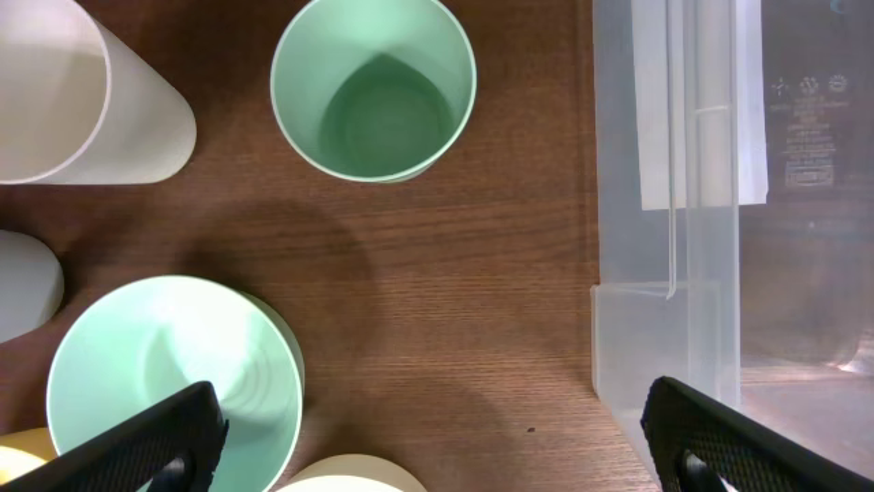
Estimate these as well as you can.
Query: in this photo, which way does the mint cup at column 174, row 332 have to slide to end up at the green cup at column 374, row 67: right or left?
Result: right
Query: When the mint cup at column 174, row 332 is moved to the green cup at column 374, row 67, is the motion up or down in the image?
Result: up
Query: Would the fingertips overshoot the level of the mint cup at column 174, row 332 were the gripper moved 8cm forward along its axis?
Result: no
